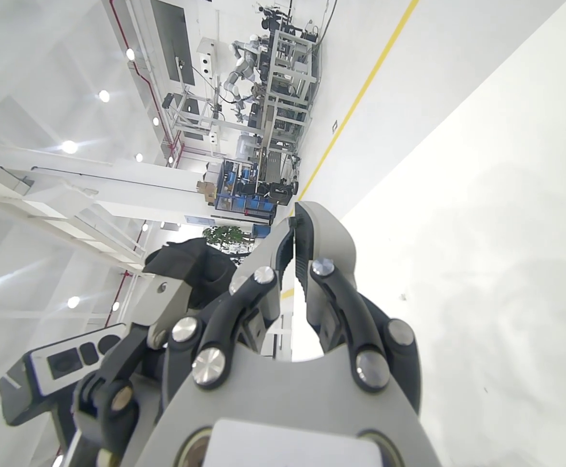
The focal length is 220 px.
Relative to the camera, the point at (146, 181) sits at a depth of 5.82m.
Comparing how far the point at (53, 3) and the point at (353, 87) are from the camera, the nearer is the point at (353, 87).
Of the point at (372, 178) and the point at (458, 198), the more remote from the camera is the point at (372, 178).
